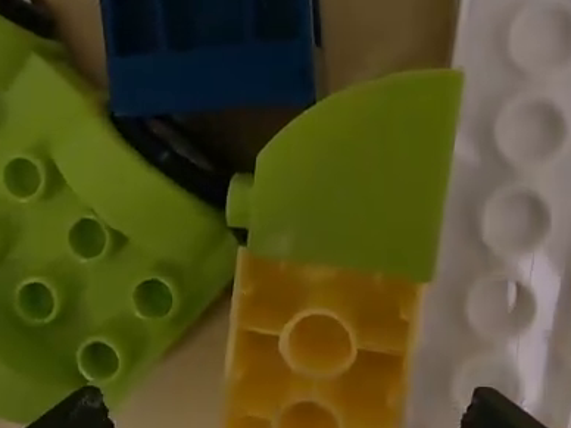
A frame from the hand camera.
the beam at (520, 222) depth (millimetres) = 105
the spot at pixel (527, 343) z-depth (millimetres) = 107
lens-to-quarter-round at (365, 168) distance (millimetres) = 87
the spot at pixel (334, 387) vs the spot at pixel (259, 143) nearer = spot at pixel (334, 387)
